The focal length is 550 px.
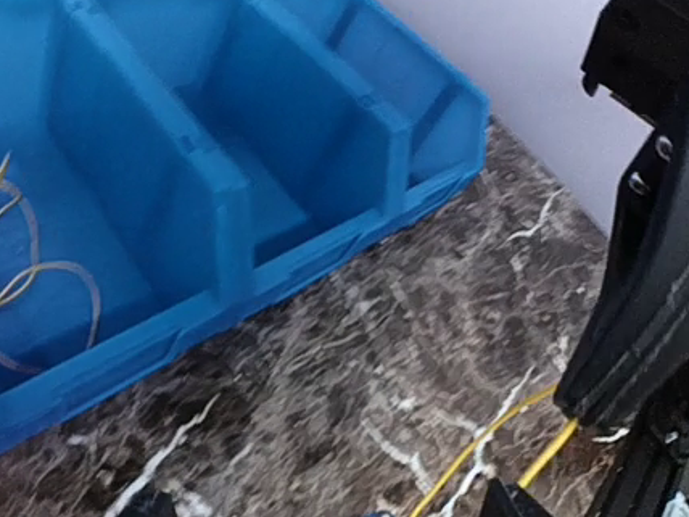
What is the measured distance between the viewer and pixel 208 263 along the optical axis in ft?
0.910

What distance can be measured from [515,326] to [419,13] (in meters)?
0.586

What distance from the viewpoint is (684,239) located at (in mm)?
93

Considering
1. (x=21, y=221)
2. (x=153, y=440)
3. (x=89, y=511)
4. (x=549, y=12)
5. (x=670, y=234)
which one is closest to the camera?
(x=670, y=234)

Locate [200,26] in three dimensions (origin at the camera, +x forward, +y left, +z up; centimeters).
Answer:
(41.8, 11.8, 19.1)

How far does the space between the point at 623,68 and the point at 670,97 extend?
0.013 metres

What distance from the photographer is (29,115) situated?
0.349 m

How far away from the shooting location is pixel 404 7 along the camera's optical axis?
85.3 cm

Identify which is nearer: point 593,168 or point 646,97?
point 646,97

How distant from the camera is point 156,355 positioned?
26.9 centimetres

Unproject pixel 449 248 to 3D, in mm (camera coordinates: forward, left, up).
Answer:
(503, -97, 8)

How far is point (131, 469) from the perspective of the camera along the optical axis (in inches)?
10.41

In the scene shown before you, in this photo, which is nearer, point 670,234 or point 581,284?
point 670,234

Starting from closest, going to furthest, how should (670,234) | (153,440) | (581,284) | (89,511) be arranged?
(670,234) < (89,511) < (153,440) < (581,284)

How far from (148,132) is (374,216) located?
0.572 feet

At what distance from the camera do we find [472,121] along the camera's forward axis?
1.583 ft

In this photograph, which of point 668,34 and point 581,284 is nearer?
point 668,34

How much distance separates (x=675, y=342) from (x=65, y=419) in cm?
25.6

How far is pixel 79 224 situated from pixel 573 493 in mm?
416

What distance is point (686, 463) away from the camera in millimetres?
471

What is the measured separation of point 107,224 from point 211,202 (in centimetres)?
12.3

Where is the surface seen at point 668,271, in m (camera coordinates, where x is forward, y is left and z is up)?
(0.095, -0.063, -0.003)

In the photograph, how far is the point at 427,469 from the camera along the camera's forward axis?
349 millimetres
